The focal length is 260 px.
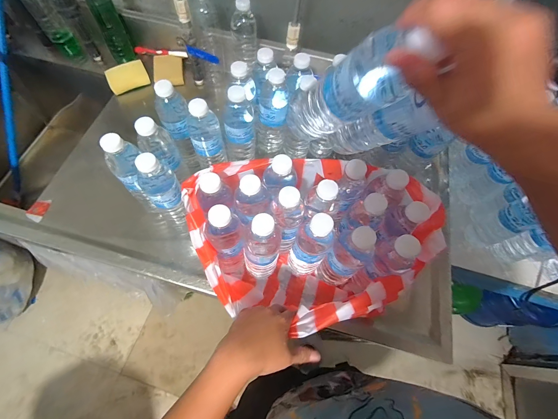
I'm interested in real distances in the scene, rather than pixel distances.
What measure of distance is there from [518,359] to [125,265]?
168.0cm

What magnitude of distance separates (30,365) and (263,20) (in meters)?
1.60

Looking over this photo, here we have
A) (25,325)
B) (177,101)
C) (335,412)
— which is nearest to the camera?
(335,412)

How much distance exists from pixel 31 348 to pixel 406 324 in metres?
1.54

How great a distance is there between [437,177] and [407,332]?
1.222 ft

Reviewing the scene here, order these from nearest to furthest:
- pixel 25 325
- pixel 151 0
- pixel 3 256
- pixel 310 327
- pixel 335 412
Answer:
pixel 335 412 → pixel 310 327 → pixel 151 0 → pixel 3 256 → pixel 25 325

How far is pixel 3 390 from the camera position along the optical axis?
1.04 meters

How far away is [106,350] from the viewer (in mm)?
1161

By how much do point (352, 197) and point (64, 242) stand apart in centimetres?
56.4

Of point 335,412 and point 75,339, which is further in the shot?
point 75,339

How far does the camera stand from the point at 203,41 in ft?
2.18

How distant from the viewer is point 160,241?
55.5cm

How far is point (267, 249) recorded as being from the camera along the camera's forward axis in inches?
16.43

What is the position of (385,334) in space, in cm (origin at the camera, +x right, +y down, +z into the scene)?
(20.4, 24.0, 50.9)

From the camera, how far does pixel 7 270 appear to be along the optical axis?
1044 millimetres

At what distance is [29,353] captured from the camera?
3.675 feet

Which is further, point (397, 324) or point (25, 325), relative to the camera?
point (25, 325)

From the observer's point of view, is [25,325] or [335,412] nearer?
[335,412]

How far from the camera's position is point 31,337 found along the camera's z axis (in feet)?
3.77

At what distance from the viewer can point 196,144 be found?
504 mm

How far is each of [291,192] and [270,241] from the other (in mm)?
88

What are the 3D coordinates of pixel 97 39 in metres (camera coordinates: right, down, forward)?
(-0.498, -0.463, 0.719)

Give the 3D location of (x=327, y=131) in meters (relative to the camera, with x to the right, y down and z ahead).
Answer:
(0.108, -0.176, 0.608)
